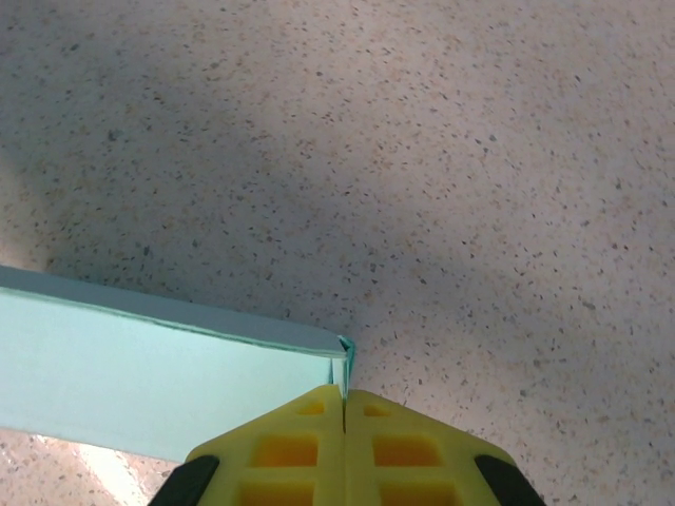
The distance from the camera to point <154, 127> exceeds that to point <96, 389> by 13.3 cm.
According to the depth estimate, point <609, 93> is 25.1 cm from the camera.
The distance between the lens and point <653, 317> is 22.5 cm.
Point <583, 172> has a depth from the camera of 24.1 cm.
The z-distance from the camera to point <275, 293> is 22.2 cm.
